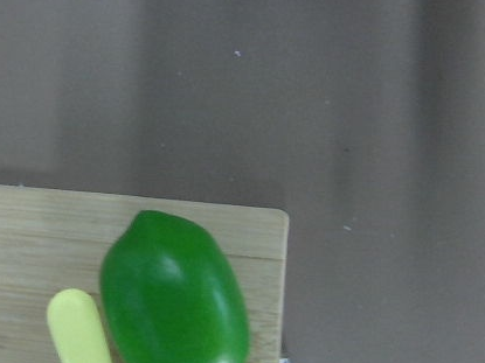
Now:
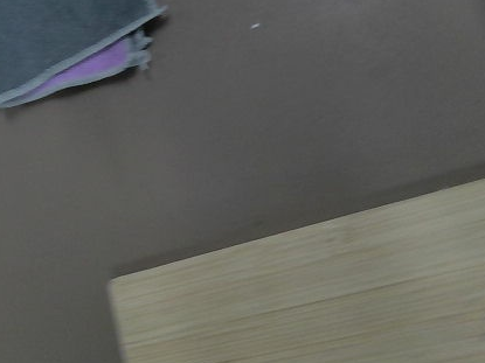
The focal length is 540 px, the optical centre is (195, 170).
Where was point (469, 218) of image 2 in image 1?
[16, 228]
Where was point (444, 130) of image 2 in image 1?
[49, 116]
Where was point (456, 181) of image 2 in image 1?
[40, 180]
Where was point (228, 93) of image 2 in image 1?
out of view
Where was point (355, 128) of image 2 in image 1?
out of view
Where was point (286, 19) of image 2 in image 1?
out of view
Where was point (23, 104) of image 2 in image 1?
out of view
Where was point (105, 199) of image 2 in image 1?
out of view
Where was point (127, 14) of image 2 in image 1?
out of view
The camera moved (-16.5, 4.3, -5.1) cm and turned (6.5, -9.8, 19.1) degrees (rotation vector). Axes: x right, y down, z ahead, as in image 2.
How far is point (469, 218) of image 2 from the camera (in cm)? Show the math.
Same point in image 1: (16, 228)
Lens distortion: small
Without the rotation = (16, 228) rotated by (-6.5, 9.8, -19.1) degrees = (147, 327)
Disparity in x = 147 - 469 = -322 px
Pixels from centre = 147 - 195 = -48 px
Depth = (focal length * move right - pixels from centre * move ahead) / disparity = (540 * (-16.5) - (-48) * (-5.1)) / (-322) = (-8910 - 244.8) / (-322) = -9154.8 / (-322) = 28.4 cm
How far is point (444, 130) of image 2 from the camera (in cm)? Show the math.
Same point in image 1: (49, 116)
Lens distortion: small
Without the rotation = (49, 116) rotated by (-6.5, 9.8, -19.1) degrees = (144, 211)
Disparity in x = 144 - 444 = -300 px
Pixels from centre = 144 - 195 = -51 px
Depth = (focal length * move right - pixels from centre * move ahead) / disparity = (540 * (-16.5) - (-51) * (-5.1)) / (-300) = (-8910 - 260.1) / (-300) = -9170.1 / (-300) = 30.6 cm
